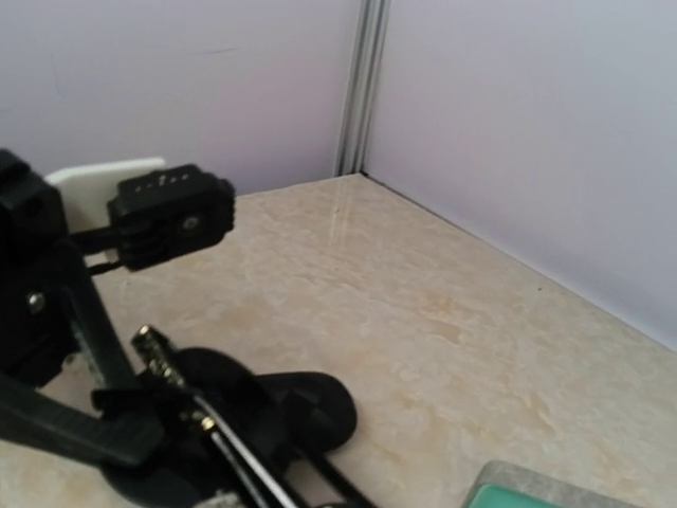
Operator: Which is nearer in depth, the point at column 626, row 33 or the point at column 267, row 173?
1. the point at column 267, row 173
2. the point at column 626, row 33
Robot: 2. the point at column 626, row 33
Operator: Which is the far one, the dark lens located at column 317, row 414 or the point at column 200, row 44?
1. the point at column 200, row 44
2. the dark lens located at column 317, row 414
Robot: 1. the point at column 200, row 44
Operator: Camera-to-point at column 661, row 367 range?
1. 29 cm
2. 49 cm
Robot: 2. 49 cm
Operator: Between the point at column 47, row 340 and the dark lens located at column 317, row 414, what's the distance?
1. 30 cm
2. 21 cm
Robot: 2. 21 cm
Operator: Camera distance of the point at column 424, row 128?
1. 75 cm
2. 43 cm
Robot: 1. 75 cm
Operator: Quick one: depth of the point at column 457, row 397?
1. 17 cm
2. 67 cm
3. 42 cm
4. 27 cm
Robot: 3. 42 cm
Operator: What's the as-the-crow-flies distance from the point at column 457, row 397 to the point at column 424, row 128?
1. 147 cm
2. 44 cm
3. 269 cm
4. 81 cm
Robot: 2. 44 cm
